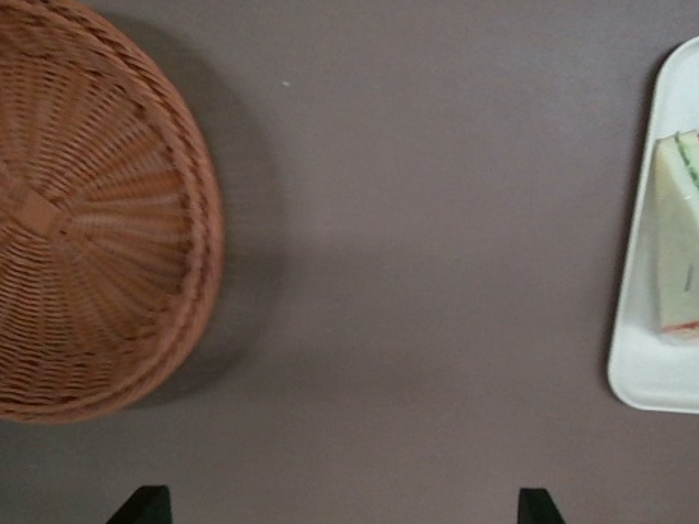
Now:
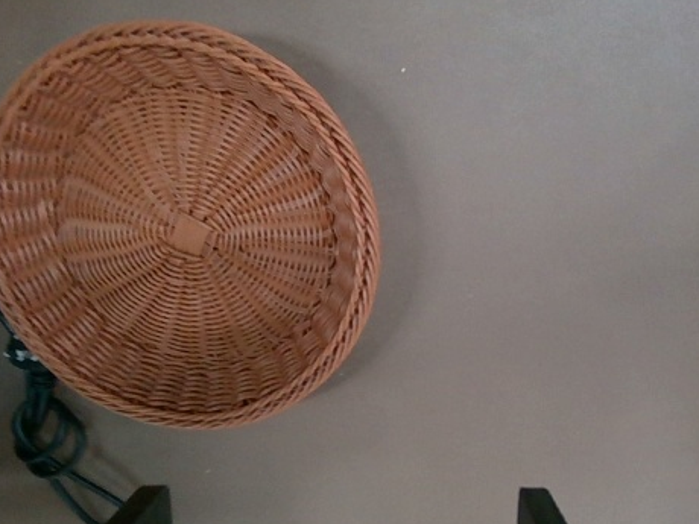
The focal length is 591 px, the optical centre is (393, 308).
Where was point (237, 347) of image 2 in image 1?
[77, 340]
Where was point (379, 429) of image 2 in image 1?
[218, 452]
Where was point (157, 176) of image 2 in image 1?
[11, 147]
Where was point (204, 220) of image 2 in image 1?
[54, 202]
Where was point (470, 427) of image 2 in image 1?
[313, 468]
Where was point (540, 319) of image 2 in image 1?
[398, 367]
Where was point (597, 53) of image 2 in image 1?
[487, 103]
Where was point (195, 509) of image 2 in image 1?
[14, 505]
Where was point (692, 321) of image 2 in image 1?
[556, 397]
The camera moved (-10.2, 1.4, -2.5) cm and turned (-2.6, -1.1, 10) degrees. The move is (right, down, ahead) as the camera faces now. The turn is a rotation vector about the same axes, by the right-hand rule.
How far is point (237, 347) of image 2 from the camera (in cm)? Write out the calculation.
Match in image 1: (77, 340)
Lens distortion: small
Corrected for the turn = (77, 340) rotated by (2.6, 1.1, -10) degrees = (100, 366)
Parallax in x = 100 − 237 = -137 px
Pixels from centre = 100 − 393 = -293 px
Depth = (focal length × move right − pixels from centre × move ahead) / parallax = (591 × (-10.2) − (-293) × (-2.5)) / (-137) = (-6028.2 − 732.5) / (-137) = -6760.7 / (-137) = 49.3 cm
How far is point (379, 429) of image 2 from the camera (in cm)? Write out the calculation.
Match in image 1: (218, 452)
Lens distortion: small
Corrected for the turn = (218, 452) rotated by (2.6, 1.1, -10) degrees = (257, 450)
Parallax in x = 257 − 379 = -122 px
Pixels from centre = 257 − 393 = -136 px
Depth = (focal length × move right − pixels from centre × move ahead) / parallax = (591 × (-10.2) − (-136) × (-2.5)) / (-122) = (-6028.2 − 340) / (-122) = -6368.2 / (-122) = 52.2 cm
